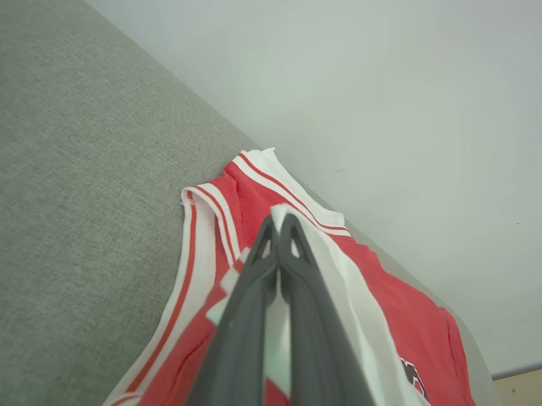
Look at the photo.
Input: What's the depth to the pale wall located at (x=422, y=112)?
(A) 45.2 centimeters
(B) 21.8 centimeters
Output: (A)
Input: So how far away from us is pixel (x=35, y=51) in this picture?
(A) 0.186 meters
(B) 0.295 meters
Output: (A)
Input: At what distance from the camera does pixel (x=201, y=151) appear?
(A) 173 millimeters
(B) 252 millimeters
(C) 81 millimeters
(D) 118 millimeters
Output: (B)
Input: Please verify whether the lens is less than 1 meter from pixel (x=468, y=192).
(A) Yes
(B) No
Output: (A)
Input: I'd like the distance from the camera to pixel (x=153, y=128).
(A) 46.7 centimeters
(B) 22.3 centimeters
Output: (B)
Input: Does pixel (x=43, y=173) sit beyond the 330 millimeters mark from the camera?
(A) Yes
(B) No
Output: (B)
